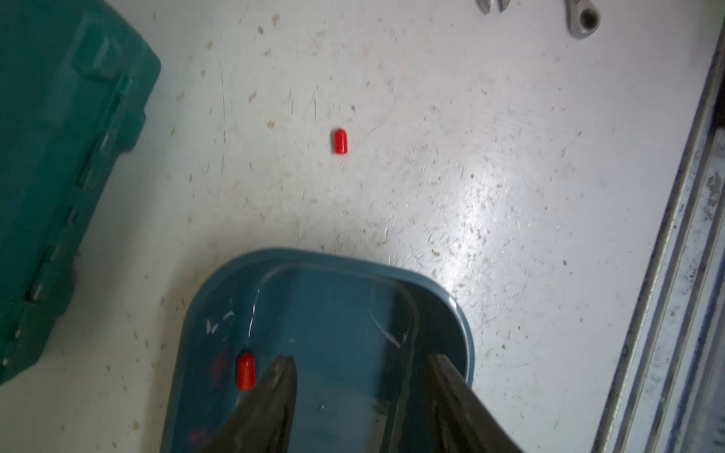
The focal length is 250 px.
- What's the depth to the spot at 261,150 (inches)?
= 8
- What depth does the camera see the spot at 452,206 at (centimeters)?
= 21
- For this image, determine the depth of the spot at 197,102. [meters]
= 0.19
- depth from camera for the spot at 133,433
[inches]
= 8
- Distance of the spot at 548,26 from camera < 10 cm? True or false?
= false
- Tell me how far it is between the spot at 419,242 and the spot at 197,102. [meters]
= 0.20
